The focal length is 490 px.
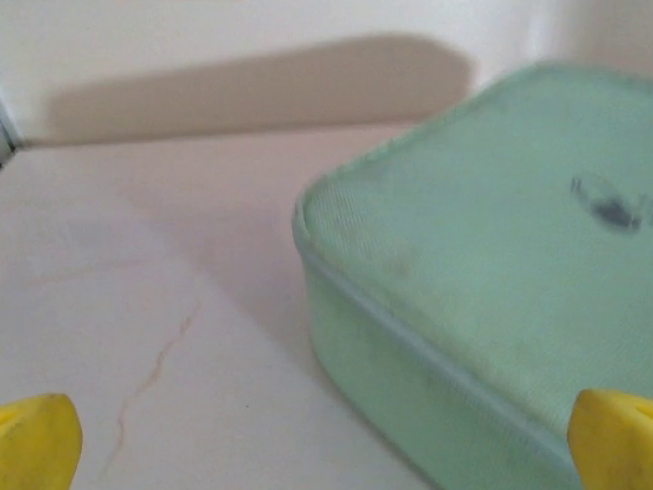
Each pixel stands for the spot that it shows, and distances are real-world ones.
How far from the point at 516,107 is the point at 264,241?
0.605 feet

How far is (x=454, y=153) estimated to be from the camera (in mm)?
252

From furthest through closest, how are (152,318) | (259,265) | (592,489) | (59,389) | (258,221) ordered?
(258,221) > (259,265) > (152,318) > (59,389) > (592,489)

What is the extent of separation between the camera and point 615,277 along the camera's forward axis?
0.187 meters

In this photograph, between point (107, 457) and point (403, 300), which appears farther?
point (107, 457)

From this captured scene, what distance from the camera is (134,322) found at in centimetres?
29.6

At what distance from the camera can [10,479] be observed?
7.5cm

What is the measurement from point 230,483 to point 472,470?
109 mm

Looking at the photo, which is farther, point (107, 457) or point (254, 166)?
point (254, 166)

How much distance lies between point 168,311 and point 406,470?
16.7 centimetres

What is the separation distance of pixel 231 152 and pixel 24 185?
183 mm

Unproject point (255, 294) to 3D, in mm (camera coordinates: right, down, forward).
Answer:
(-45, 31, 310)

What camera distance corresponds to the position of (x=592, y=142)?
0.259 meters

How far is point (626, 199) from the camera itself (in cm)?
22.6

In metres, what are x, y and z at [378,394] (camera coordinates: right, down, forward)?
(0.022, 0.065, 0.212)

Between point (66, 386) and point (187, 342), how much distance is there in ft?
0.222

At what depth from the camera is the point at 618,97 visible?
28.8 cm

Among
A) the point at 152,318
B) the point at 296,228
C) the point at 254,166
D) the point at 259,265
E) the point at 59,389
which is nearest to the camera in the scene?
the point at 296,228

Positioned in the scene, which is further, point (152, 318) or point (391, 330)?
point (152, 318)

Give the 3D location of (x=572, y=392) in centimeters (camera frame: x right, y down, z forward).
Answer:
(7.4, 4.4, 14.9)

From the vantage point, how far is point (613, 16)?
0.452 metres

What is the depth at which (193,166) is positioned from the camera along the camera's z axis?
429 mm

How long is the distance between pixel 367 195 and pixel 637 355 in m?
0.120
